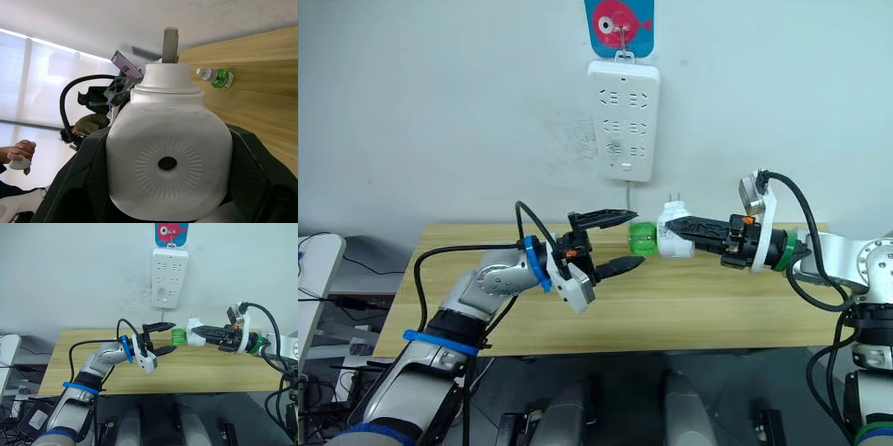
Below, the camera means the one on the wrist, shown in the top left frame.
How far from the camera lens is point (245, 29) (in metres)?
0.437

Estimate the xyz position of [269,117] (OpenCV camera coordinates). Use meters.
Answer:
(0.214, 0.013, 0.321)

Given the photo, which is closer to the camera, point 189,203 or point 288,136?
point 189,203

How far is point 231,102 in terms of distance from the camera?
0.410m

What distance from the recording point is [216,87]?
0.412m

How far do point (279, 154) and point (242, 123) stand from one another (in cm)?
8.9

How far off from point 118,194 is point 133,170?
0.014m

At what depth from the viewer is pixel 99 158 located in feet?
0.238

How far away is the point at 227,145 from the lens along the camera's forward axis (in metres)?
0.077

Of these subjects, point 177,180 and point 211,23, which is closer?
point 177,180

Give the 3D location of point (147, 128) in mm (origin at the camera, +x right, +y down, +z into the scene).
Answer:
(-1, 7, 73)

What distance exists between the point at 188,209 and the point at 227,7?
1.360ft

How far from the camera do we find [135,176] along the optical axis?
7.9 centimetres

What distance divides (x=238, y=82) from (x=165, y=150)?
1.256 ft

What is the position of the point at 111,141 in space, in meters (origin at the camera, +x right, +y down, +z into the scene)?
(-0.016, 0.013, 0.076)

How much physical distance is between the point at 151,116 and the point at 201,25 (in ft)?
1.643

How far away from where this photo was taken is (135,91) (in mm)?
86

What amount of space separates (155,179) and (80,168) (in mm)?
33

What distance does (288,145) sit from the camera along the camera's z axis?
0.942 ft

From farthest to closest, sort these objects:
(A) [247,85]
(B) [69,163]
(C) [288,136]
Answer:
(A) [247,85], (C) [288,136], (B) [69,163]

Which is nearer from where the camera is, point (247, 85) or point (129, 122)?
point (129, 122)

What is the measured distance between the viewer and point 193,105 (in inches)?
3.11

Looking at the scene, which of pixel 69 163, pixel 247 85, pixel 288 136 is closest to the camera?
pixel 69 163
